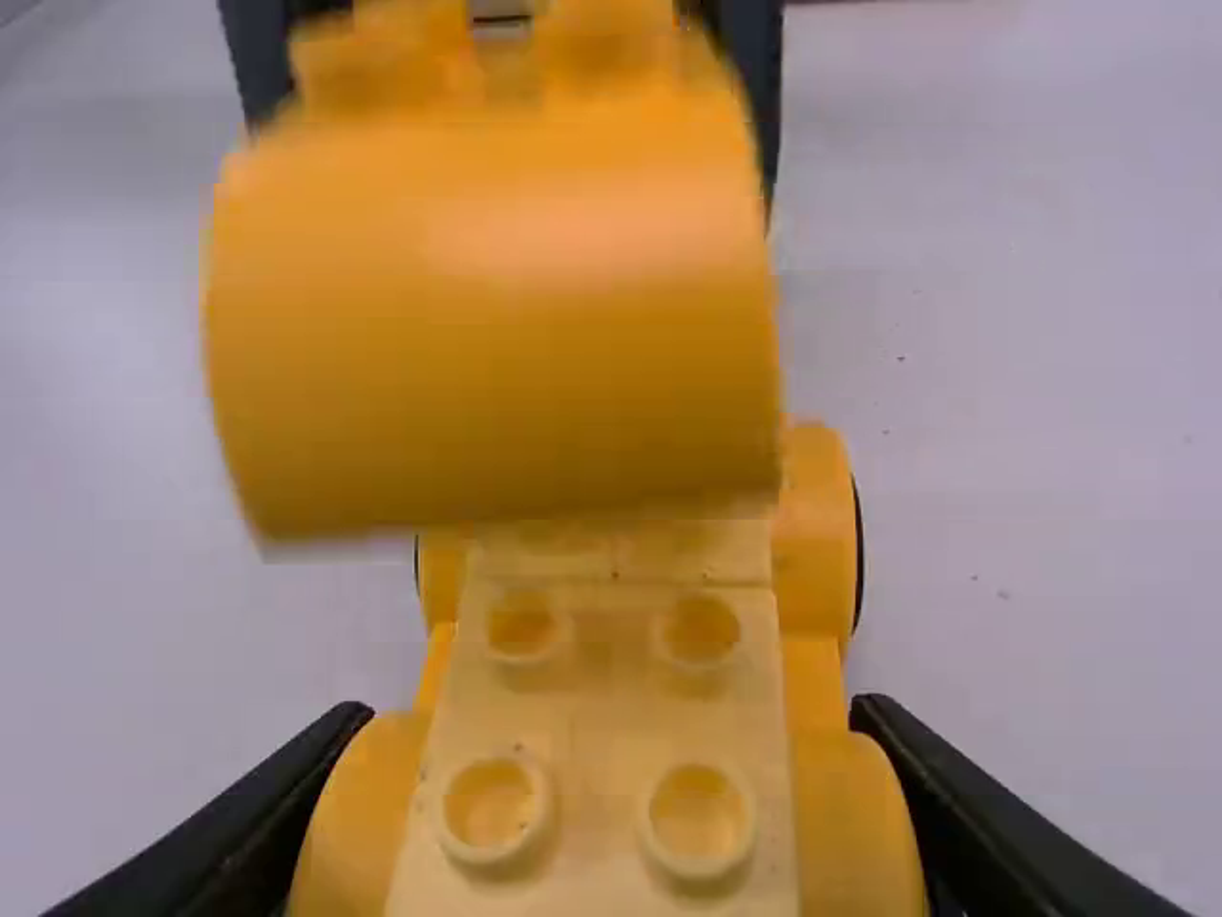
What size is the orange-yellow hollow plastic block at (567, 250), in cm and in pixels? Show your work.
True size ~ 3.1 cm
Opposite edges: (206, 282), (763, 234)
Apparent size = sqrt((763 - 206)**2 + (282 - 234)**2) = 559 px
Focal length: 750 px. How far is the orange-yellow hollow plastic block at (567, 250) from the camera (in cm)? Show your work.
Depth = focal length * true size / apparent size = 750 * 3.1 / 559 = 4.2 cm
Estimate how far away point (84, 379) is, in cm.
17.0
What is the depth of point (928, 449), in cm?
14.3
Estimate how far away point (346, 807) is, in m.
0.067
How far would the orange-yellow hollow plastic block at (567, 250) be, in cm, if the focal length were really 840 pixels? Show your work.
Depth = focal length * true size / apparent size = 840 * 3.1 / 559 = 4.7 cm
